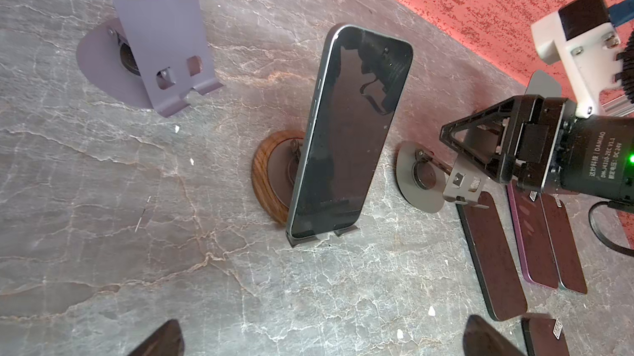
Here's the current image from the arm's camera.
(1) After a 9 centimetres push forward along its pointing axis, is the end effector still shy of the purple-grey stand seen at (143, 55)? (Y/N)
Solution: Y
(2) The dark phone seen at (504, 296), relative to the gripper: left side or right side?
Solution: Going by the photo, right.
(3) How far does the hand need to go straight ahead to be even with the dark phone seen at (504, 296)? Report lengths in cm. No need to be exact.
Solution: Around 18 centimetres forward.
(4) Estimate the sideways and vertical offset of the purple-grey stand from the gripper's line of sight. Report lengths in cm. No need to be exact.
Solution: The move is 12 centimetres to the left and 7 centimetres up.
